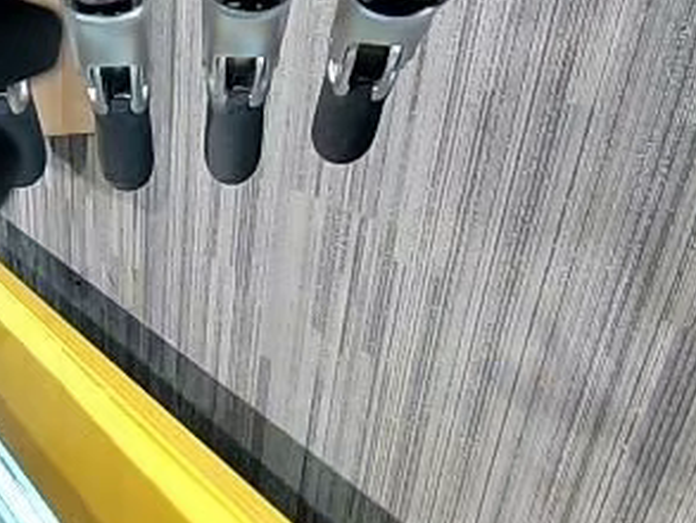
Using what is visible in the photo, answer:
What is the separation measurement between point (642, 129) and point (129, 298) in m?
0.797

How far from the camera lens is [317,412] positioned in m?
0.905

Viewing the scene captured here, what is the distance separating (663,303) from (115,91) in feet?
1.735

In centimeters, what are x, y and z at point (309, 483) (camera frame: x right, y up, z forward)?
(-4.8, -28.0, 94.5)

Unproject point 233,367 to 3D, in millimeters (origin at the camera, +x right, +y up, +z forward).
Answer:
(-153, -143, 999)

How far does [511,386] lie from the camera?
0.711 m

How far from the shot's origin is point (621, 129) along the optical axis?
0.595m

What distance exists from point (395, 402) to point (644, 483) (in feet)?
0.798

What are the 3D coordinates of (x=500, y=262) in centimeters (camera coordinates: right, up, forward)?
(12.7, -0.2, 68.7)

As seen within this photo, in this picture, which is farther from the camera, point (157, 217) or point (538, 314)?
point (157, 217)

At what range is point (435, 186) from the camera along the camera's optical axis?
0.708 metres

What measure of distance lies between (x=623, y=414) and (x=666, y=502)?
0.073 m

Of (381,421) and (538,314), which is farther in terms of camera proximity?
(381,421)

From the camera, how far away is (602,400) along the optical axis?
2.163 ft

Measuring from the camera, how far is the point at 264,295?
91.9cm

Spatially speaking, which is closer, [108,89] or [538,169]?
[108,89]

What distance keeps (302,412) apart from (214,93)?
775 mm

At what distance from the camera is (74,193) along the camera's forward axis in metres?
1.176

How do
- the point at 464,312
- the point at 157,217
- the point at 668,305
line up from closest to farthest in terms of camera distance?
the point at 668,305
the point at 464,312
the point at 157,217

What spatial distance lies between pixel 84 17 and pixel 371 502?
2.646 feet

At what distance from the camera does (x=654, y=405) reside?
2.076 feet

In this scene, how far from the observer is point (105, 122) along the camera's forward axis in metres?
0.173

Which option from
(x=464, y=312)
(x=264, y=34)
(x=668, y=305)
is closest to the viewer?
(x=264, y=34)
